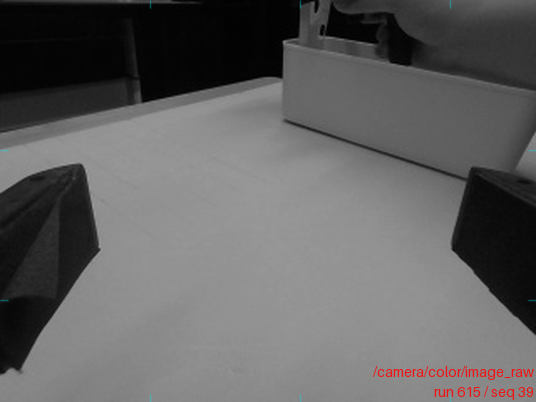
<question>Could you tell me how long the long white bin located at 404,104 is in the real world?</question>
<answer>~0.258 m.</answer>
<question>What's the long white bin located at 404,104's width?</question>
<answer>~0.089 m.</answer>
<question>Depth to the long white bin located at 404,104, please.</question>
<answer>~0.363 m.</answer>
